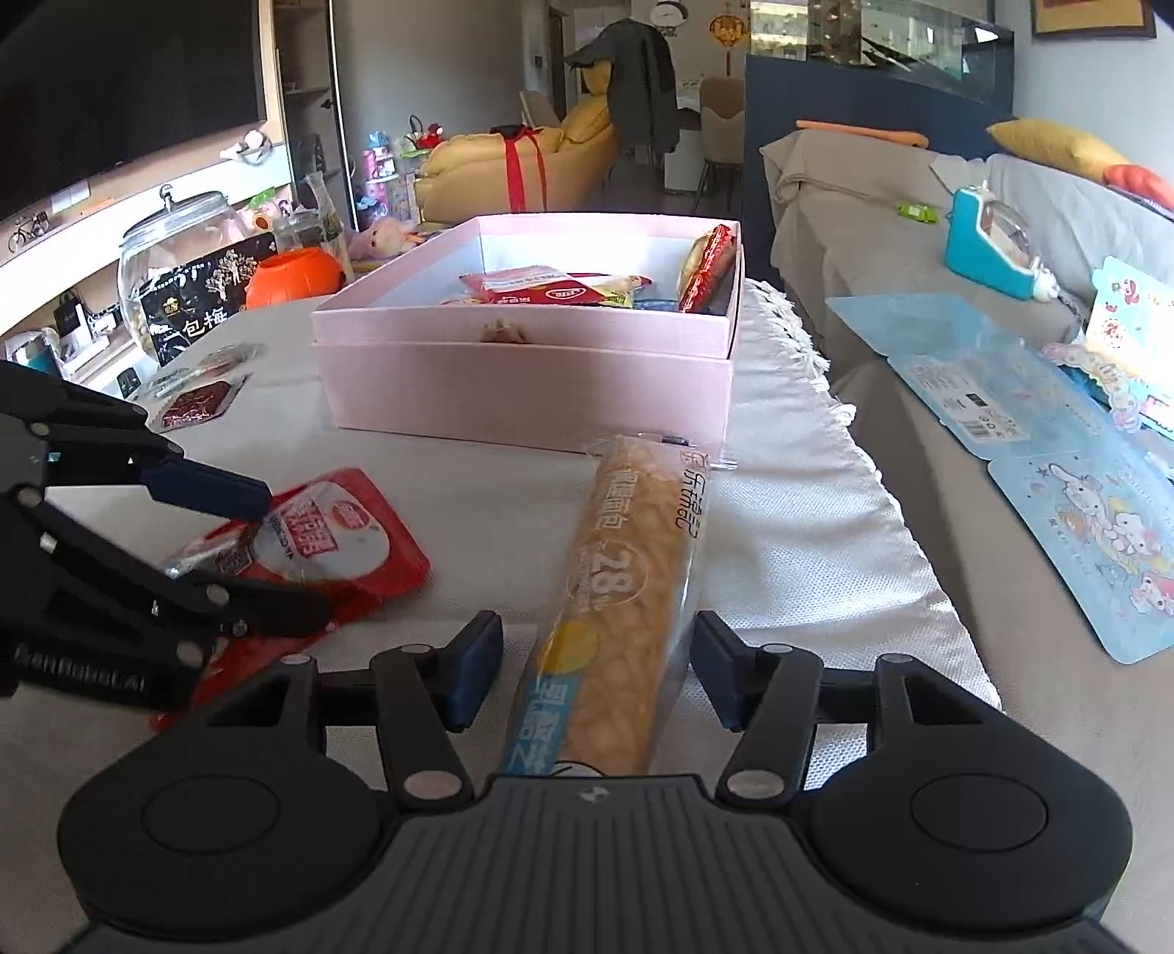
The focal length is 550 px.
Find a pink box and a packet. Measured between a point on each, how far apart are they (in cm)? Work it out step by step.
Pink box: at (405, 362), depth ≈ 23.2 cm
Packet: at (601, 684), depth ≈ 10.9 cm
Offset across the image ≈ 13.2 cm
Depth offset = 23.2 - 10.9 = 12.3 cm
Distance = √(offset across the image² + depth offset²) = √(13.2² + 12.3²) = 18.0 cm
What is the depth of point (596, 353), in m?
0.207
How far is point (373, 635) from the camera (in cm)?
16.8
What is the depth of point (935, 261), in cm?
78.1
